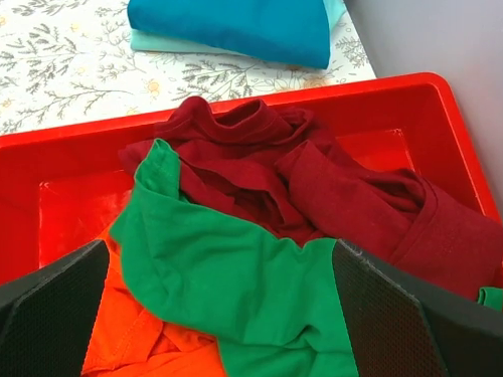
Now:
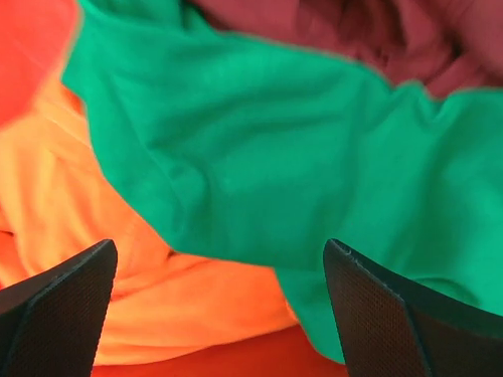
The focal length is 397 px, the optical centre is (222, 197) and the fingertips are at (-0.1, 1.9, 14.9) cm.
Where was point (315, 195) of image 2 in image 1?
[240, 291]
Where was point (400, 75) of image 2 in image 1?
[283, 236]
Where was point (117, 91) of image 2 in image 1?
[144, 227]
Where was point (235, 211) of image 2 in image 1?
[196, 297]
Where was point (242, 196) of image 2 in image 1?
[201, 288]
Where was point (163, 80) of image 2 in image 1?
[168, 219]
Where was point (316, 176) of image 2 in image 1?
[241, 280]
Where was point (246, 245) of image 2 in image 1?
[201, 318]
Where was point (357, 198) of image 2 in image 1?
[265, 297]
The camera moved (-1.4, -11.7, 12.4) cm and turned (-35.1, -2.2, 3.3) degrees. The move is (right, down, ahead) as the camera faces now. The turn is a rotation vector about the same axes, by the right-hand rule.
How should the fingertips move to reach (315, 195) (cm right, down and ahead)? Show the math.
In image 1: (240, 291)
Lens distortion: small
With the camera's turn undone = (240, 291) rotated by (35.1, 2.2, -3.3) degrees = (255, 37)
Disparity in y = 37 − 195 = -158 px
Pixels from centre = 37 − 197 = -160 px
Depth = (focal length × move down − pixels from centre × move ahead) / disparity = (397 × (-11.7) − (-160) × 12.4) / (-158) = (-4644.9 − (-1984)) / (-158) = -2660.9 / (-158) = 16.8 cm
Right of the camera = (x − centre x) × depth / focal length = (315 − 222) × 16.8 / 397 = 3.9 cm
Down from the camera = (y − centre y) × depth / focal length = (195 − 197) × 16.8 / 397 = -0.1 cm
Offset = (right, down, depth) − fingertips = (3.9, -0.1, 16.8) − (-0.1, 1.9, 14.9) = (4.0, -2.0, 1.9) cm
Is that point where the fingertips would close? no
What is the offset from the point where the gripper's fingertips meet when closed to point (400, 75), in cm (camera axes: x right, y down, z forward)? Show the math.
In image 1: (283, 236)
Lens distortion: small
With the camera's turn undone = (283, 236) rotated by (35.1, 2.2, -3.3) degrees = (304, -33)
Disparity in y = -33 − 75 = -108 px
Pixels from centre = -33 − 197 = -230 px
Depth = (focal length × move down − pixels from centre × move ahead) / disparity = (397 × (-11.7) − (-230) × 12.4) / (-108) = (-4644.9 − (-2852)) / (-108) = -1792.9 / (-108) = 16.6 cm
Right of the camera = (x − centre x) × depth / focal length = (400 − 222) × 16.6 / 397 = 7.4 cm
Down from the camera = (y − centre y) × depth / focal length = (75 − 197) × 16.6 / 397 = -5.1 cm
Offset = (right, down, depth) − fingertips = (7.4, -5.1, 16.6) − (-0.1, 1.9, 14.9) = (7.5, -7.0, 1.7) cm
Is that point where the fingertips would close? no
